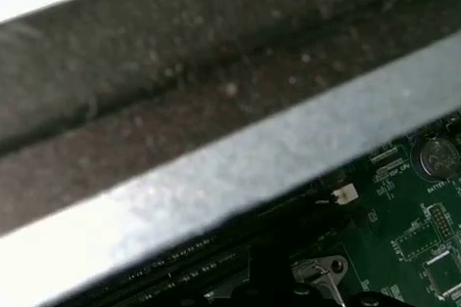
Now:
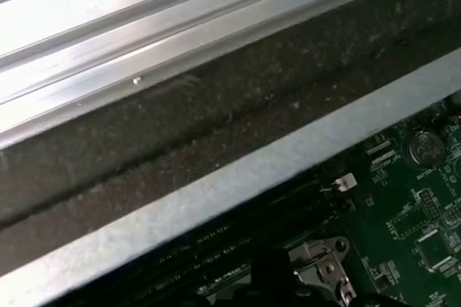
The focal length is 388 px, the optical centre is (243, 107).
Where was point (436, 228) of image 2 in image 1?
[447, 249]
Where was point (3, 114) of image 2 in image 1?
out of view
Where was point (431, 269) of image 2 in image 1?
[441, 296]
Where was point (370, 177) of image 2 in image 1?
[374, 189]
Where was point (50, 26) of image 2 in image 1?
[22, 9]
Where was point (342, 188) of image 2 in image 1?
[340, 201]
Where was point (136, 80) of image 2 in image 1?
hidden
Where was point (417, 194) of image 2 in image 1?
[427, 209]
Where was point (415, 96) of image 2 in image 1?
[453, 80]
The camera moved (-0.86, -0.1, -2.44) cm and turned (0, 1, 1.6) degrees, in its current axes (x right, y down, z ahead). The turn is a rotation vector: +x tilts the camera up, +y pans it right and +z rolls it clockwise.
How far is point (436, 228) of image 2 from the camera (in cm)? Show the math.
Match in image 1: (447, 249)
Lens distortion: small
Corrected for the turn = (447, 249) rotated by (0, -1, -1.6) degrees = (442, 242)
Shift in y = 242 - 228 = 14 px
Pixels from centre = 242 - 107 = 135 px
Depth = (focal length × move down - pixels from centre × move ahead) / shift = (388 × (-0.1) - 135 × (-2.44)) / 14 = (-38.8 - (-329.4)) / 14 = 290.6 / 14 = 20.8 cm
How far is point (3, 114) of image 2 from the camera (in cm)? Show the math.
Match in image 1: out of view, so can't triangulate
Depth ≈ 21.1 cm
